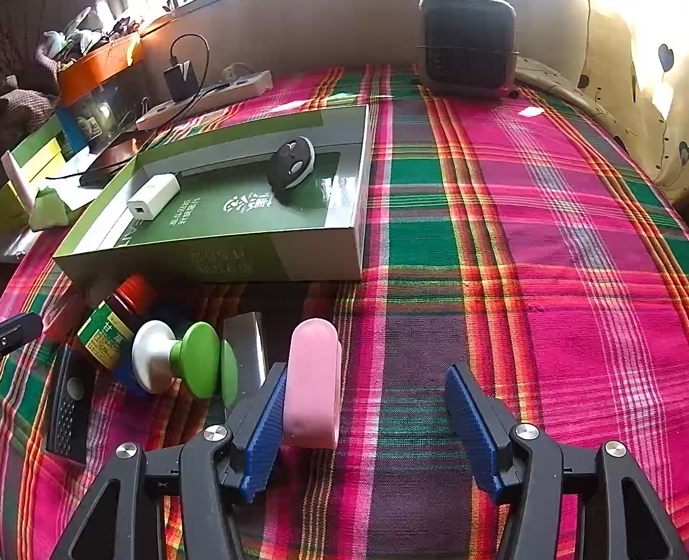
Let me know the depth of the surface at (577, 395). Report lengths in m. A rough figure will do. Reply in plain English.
From the lens, the surface at (577, 395) is about 0.10 m away.

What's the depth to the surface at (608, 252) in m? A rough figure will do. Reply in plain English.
Looking through the camera, the surface at (608, 252) is about 0.14 m away.

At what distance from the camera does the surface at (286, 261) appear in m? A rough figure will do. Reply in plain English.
The distance between the camera and the surface at (286, 261) comes out to 0.15 m.

